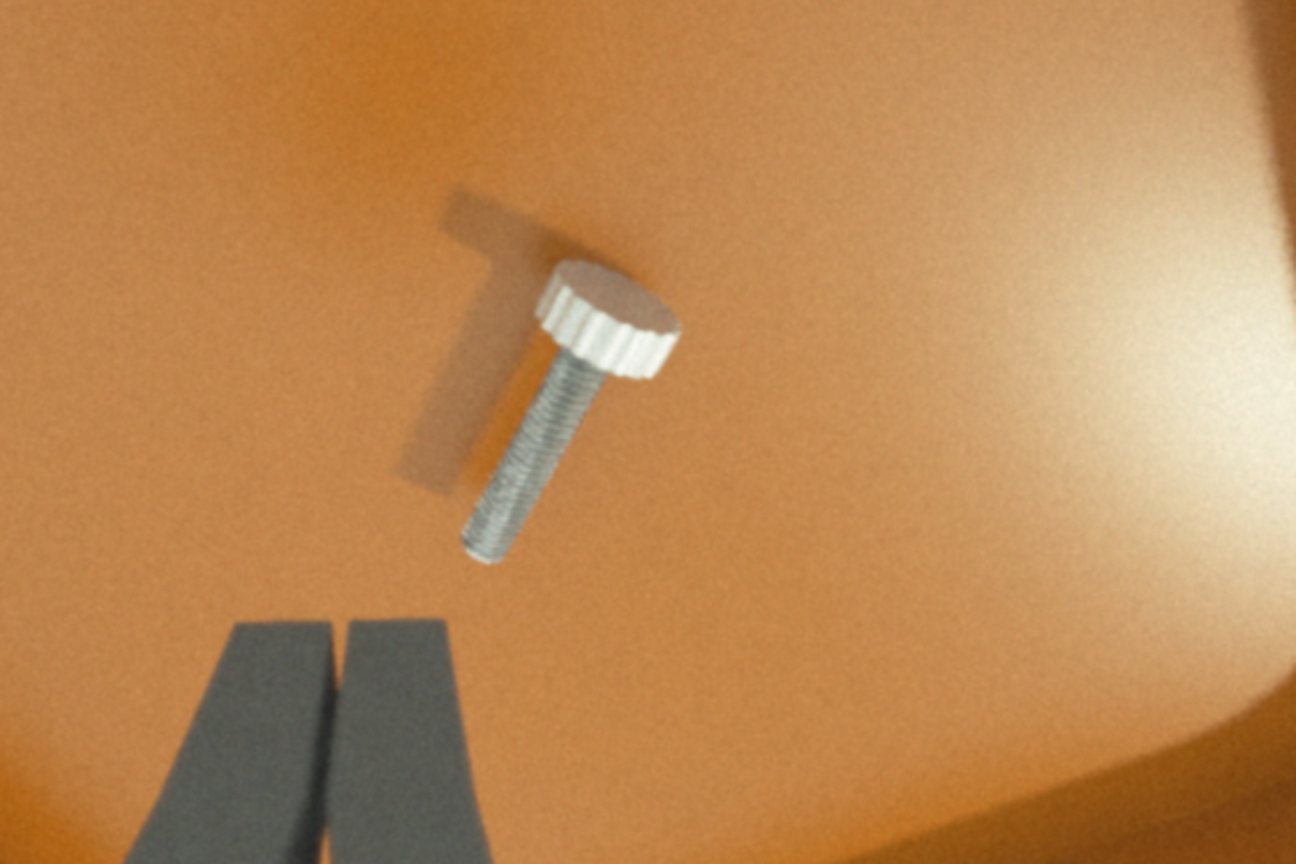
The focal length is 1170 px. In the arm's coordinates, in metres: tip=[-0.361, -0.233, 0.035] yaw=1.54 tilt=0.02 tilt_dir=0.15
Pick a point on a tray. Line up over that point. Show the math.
Tray: at (285, 343)
Spot straight below the gripper: (378, 373)
Gap right in the picture ≈ -0.010 m
Gap up in the picture ≈ 0.004 m
Picture right, in the arm's axes = (cos(yaw), sin(yaw)) = (cos(1.54), sin(1.54)) = (0.031, 1.000)
Picture up, in the arm's axes = (-sin(yaw), cos(yaw)) = (-1.000, 0.031)
Move = gap right × picture right + gap up × picture up = -0.010 × (0.031, 1.000) + 0.004 × (-1.000, 0.031) = (-0.004, -0.010) m
Target = tip + move = (-0.361, -0.233) + (-0.004, -0.010) = (-0.365, -0.243) m
Length of the move = √((-0.004)² + (-0.010)²) = 0.011 m
Already lined up (within 0.02 m)? 0.011 < 0.02, so yes
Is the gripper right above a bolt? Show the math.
Bolt: at (594, 333)
Spot straight below the gripper: (378, 373)
Gap right in the picture ≈ 0.023 m
Gap up in the picture ≈ 0.011 m
Picture right, in the arm's axes = (cos(yaw), sin(yaw)) = (cos(1.54), sin(1.54)) = (0.031, 1.000)
Picture up, in the arm's axes = (-sin(yaw), cos(yaw)) = (-1.000, 0.031)
Move = gap right × picture right + gap up × picture up = 0.023 × (0.031, 1.000) + 0.011 × (-1.000, 0.031) = (-0.010, 0.023) m
Target = tip + move = (-0.361, -0.233) + (-0.010, 0.023) = (-0.371, -0.210) m
Length of the move = √((-0.010)² + 0.023²) = 0.025 m
Lined up (within 0.02 m)? 0.025 ≥ 0.02, so no
